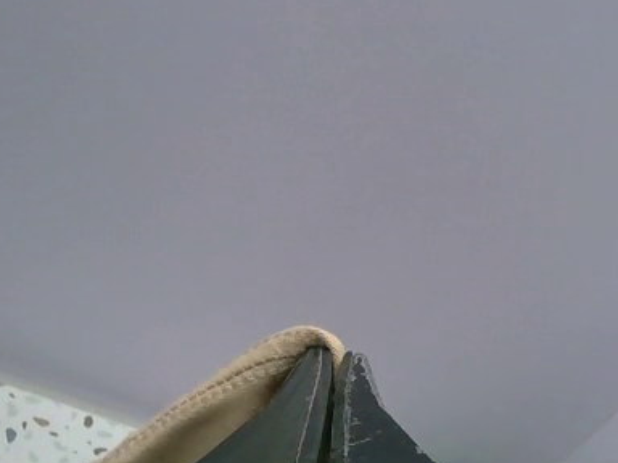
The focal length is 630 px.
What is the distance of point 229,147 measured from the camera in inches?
29.11

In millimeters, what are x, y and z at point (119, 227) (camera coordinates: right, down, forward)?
(-224, -4, 776)

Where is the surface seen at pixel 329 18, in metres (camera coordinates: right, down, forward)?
(0.023, -0.227, 0.678)

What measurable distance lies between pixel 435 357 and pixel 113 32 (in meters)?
0.613

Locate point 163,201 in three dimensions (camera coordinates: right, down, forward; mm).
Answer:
(-171, -35, 765)

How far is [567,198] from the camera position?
0.818 meters

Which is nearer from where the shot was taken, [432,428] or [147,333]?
[147,333]

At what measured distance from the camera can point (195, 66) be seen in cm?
69.2

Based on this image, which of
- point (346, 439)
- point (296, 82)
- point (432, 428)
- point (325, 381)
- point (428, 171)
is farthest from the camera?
point (432, 428)

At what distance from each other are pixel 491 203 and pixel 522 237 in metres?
0.076

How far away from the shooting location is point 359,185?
2.559ft

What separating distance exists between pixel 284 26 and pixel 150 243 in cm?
30.7

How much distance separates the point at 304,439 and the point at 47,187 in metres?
0.720

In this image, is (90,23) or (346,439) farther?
(90,23)

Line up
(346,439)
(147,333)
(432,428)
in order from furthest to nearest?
1. (432,428)
2. (147,333)
3. (346,439)

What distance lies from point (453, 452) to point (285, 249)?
0.504m

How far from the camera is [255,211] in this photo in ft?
2.568

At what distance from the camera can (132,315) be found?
837 millimetres

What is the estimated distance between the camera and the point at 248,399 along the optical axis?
0.142 metres

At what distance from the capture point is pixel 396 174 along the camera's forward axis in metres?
0.777

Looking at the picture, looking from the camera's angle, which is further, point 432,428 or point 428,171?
point 432,428

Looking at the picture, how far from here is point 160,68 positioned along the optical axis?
0.689m

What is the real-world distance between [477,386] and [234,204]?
1.622ft
